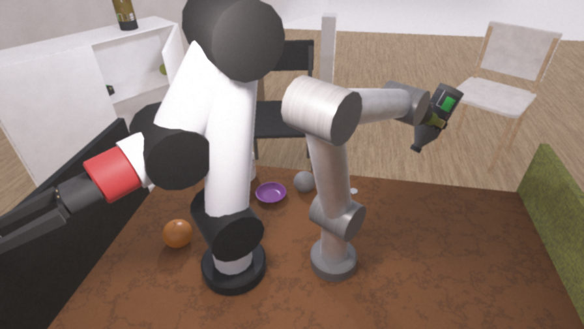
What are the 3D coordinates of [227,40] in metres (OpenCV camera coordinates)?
(-0.081, -0.153, 0.432)

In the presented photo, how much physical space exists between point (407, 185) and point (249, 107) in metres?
0.618

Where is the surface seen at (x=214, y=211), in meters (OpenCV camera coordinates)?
(-0.138, 0.083, 0.617)

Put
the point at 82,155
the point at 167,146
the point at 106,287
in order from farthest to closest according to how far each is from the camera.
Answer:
the point at 82,155, the point at 106,287, the point at 167,146

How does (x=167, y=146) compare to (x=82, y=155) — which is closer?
(x=167, y=146)

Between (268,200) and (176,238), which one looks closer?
(176,238)

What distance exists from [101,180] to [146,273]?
34.6cm

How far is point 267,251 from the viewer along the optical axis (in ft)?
2.639

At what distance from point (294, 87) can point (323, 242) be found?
362mm

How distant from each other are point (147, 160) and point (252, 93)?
18.1 centimetres

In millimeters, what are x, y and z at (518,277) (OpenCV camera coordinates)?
(483, 240, 742)

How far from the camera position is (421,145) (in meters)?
0.958

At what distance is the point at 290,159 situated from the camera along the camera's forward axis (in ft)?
8.341

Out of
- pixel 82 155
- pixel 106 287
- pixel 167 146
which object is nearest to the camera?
pixel 167 146

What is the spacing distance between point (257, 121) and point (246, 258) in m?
1.440

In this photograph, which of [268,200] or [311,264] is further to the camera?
[268,200]

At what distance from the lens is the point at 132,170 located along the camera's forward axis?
51.6 cm

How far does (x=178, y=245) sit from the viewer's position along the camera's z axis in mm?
791

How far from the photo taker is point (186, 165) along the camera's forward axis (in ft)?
1.795

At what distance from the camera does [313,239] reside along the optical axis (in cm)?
83.2

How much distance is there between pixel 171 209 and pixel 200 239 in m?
0.145

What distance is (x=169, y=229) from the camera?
786mm

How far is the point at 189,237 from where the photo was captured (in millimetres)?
804
